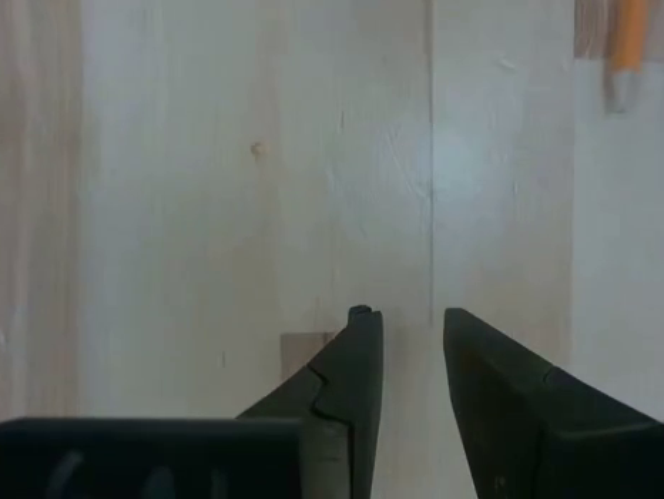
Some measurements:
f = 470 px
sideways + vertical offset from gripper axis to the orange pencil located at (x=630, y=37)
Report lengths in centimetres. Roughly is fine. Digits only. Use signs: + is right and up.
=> (7, 7)
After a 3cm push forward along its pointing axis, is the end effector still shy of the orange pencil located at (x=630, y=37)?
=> Yes.
